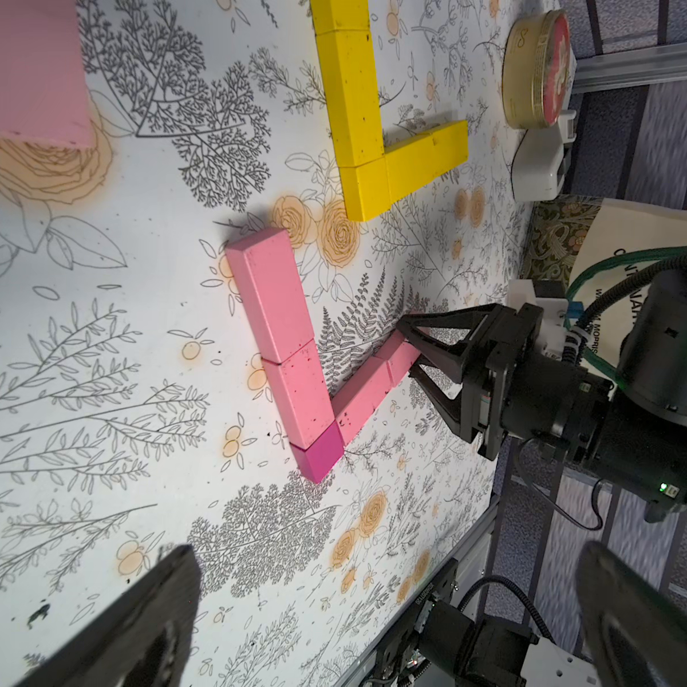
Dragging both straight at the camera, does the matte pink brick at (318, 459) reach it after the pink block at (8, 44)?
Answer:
yes
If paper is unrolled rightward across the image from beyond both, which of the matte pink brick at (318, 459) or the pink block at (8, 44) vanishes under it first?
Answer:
the pink block
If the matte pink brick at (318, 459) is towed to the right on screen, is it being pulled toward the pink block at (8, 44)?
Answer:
no
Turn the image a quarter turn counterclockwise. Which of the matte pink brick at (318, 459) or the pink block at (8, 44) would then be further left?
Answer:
the pink block
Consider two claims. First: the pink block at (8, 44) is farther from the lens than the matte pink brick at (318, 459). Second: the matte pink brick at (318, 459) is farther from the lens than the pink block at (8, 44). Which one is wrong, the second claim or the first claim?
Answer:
the first claim
